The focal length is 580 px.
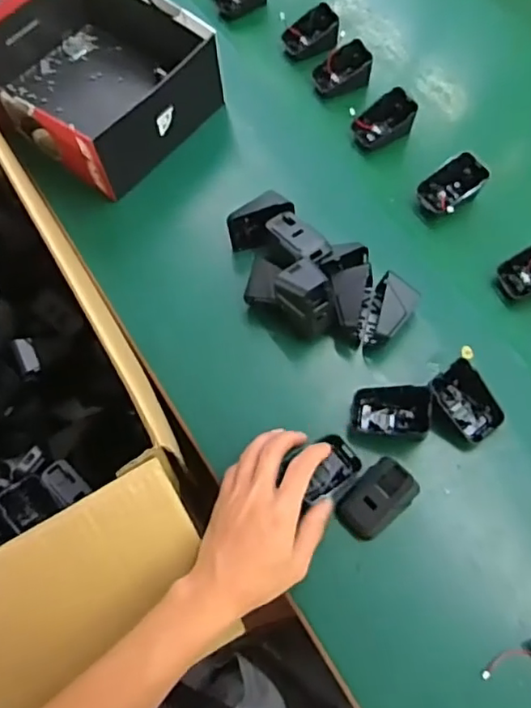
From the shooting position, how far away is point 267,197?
60.4 cm

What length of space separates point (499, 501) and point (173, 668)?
29.5cm

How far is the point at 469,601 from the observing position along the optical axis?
45.9cm

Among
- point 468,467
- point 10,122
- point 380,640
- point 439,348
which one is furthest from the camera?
point 10,122

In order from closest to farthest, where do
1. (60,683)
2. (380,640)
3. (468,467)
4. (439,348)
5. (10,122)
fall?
(60,683)
(380,640)
(468,467)
(439,348)
(10,122)

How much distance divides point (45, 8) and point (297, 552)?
2.265 ft

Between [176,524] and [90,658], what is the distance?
111mm

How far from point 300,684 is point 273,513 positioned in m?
0.215

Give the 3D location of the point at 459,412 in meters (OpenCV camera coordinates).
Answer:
(0.174, 0.053, 0.521)

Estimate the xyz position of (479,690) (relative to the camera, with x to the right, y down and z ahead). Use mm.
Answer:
(162, 254, 430)

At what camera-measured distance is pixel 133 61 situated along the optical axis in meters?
0.737

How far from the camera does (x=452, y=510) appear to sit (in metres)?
0.489

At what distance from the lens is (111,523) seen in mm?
437

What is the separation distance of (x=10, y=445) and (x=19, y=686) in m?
0.325

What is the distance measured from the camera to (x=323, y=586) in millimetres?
471

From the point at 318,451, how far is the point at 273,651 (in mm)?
236

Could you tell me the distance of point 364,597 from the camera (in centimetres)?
46.8

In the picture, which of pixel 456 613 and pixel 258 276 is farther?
pixel 258 276

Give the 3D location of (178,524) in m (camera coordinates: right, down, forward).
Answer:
(-0.069, 0.135, 0.456)

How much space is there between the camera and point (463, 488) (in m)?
0.497

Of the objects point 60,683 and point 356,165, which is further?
point 356,165

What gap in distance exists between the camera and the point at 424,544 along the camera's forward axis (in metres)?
0.479
